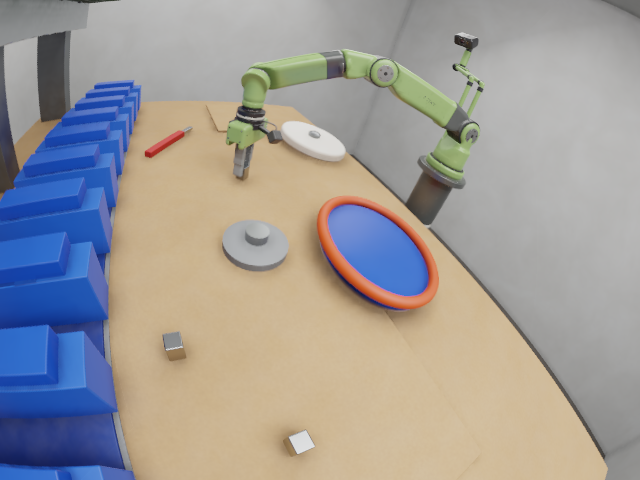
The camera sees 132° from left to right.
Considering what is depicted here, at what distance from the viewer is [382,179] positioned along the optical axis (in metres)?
2.95

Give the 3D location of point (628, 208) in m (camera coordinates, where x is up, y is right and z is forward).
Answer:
(0.201, 1.964, 0.956)

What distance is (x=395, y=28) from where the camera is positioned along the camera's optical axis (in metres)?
2.27

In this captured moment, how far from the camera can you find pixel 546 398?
38.6cm

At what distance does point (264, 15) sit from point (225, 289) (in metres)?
2.38

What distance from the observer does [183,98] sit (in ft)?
6.40

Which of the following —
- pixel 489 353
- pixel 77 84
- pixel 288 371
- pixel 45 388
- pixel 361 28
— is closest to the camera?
pixel 45 388

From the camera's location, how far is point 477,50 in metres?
1.69

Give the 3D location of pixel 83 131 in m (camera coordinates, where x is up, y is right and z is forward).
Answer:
(0.232, -0.506, 0.407)

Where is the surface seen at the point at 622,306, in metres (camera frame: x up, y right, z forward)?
(-0.444, 2.021, 1.005)

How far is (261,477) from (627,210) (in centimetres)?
220.4

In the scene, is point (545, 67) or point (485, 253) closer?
point (545, 67)

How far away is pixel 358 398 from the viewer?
330mm

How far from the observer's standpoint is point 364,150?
10.264 ft

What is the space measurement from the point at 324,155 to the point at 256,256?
0.53m

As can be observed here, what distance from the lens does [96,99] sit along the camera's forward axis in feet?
1.82

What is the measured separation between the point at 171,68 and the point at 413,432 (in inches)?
100.50

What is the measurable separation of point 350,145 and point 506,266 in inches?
86.91

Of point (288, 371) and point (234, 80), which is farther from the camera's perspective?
point (234, 80)

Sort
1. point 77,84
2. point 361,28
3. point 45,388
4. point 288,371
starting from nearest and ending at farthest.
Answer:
point 45,388 → point 288,371 → point 77,84 → point 361,28

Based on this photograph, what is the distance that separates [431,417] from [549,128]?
2087 mm

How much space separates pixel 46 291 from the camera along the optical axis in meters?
0.21
